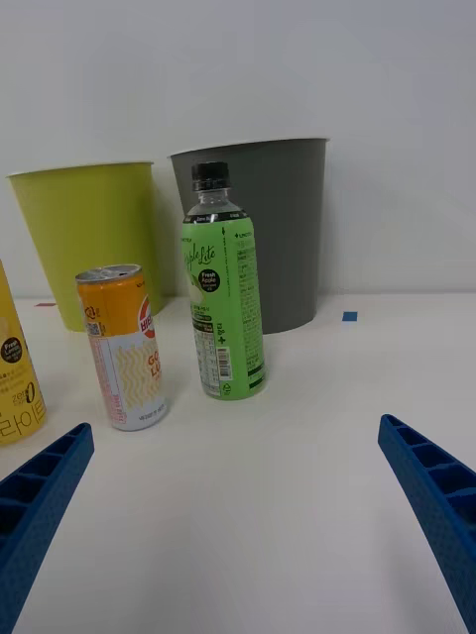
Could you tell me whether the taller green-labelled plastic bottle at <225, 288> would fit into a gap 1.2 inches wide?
Nope

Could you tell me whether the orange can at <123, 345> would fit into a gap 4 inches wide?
Yep

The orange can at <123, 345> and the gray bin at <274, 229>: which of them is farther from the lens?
The gray bin

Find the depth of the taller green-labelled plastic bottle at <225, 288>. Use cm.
Approx. 32.3 centimetres

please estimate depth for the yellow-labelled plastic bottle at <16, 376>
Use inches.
Approx. 12.6 inches

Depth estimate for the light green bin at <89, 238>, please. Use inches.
Approx. 20.5 inches

